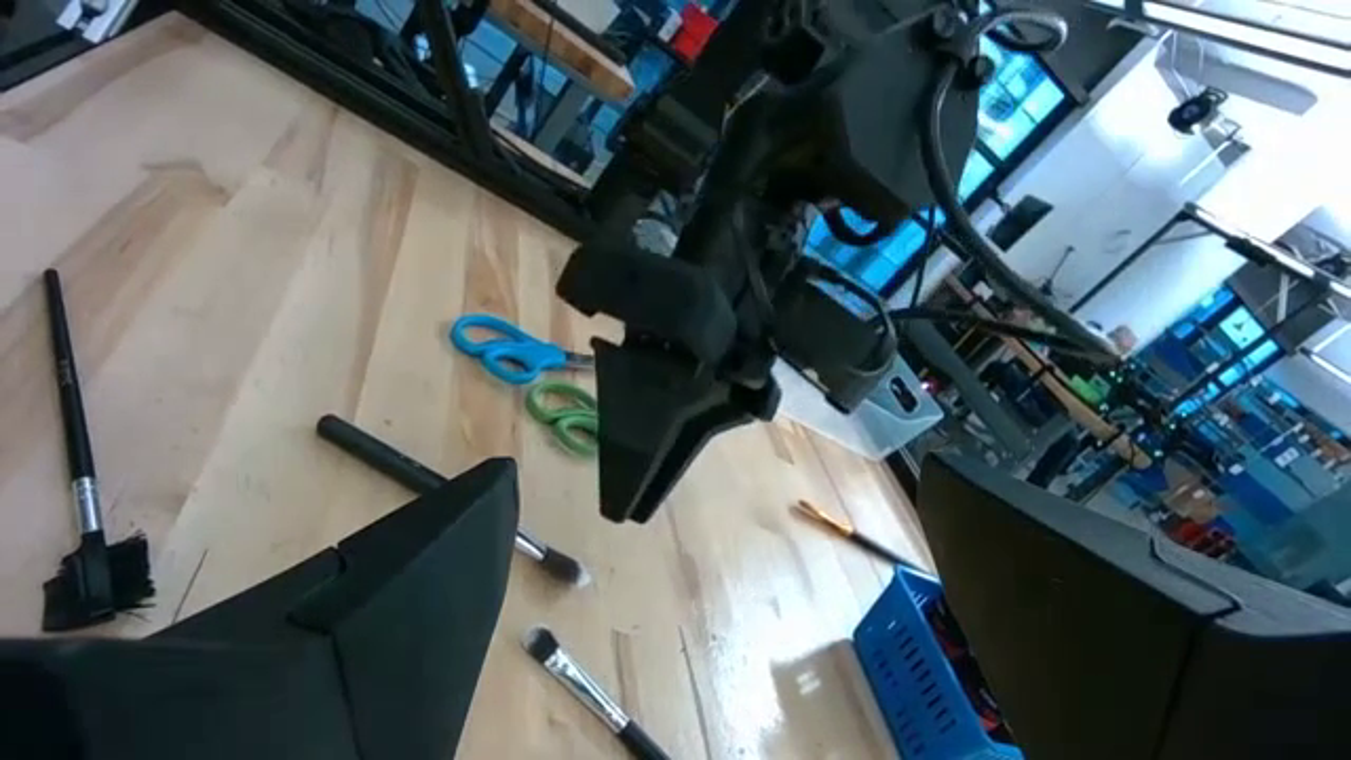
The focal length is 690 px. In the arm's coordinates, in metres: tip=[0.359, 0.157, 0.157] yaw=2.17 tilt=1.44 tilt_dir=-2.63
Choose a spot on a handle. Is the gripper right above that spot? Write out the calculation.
Handle: pixel (387, 461)
Where the gripper would land: below the image
Error right in the image ≈ -0.053 m
Error up in the image ≈ 0.153 m
Image right, in the arm's axes = (cos(yaw), sin(yaw)) = (cos(2.17), sin(2.17)) = (-0.564, 0.826)
Image up, in the arm's axes = (-sin(yaw), cos(yaw)) = (-0.826, -0.564)
Move = error right × image right + error up × image up = -0.053 × (-0.564, 0.826) + 0.153 × (-0.826, -0.564) = (-0.096, -0.130) m
Goal = tip + move = (0.359, 0.157) + (-0.096, -0.130) = (0.263, 0.027) m
Length of the move = √((-0.096)² + (-0.130)²) = 0.162 m
Lined up (within 0.02 m)? 0.162 ≥ 0.02, so no
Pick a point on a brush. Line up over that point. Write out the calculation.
Brush: pixel (541, 644)
Where the gripper would land: below the image
Error right in the image ≈ 0.036 m
Error up in the image ≈ 0.104 m
Image right, in the arm's axes = (cos(yaw), sin(yaw)) = (cos(2.17), sin(2.17)) = (-0.564, 0.826)
Image up, in the arm's axes = (-sin(yaw), cos(yaw)) = (-0.826, -0.564)
Move = error right × image right + error up × image up = 0.036 × (-0.564, 0.826) + 0.104 × (-0.826, -0.564) = (-0.106, -0.029) m
Goal = tip + move = (0.359, 0.157) + (-0.106, -0.029) = (0.253, 0.128) m
Length of the move = √((-0.106)² + (-0.029)²) = 0.110 m
Lined up to begin with (within 0.02 m)? 0.110 ≥ 0.02, so no
